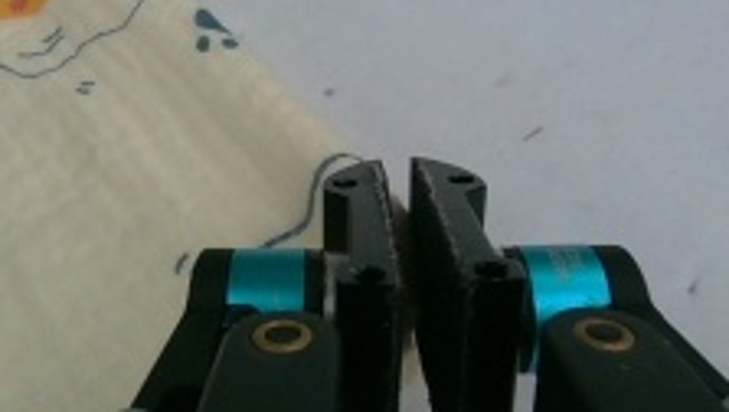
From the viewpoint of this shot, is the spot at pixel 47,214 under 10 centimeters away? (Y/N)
N.
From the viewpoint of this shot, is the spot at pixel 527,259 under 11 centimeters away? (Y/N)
Y.
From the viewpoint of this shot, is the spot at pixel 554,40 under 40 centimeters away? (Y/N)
Y.
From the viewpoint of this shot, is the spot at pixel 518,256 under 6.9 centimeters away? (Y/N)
N.
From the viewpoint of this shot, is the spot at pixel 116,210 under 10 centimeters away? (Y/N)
N.
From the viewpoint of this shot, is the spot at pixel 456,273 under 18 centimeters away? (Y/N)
Y.
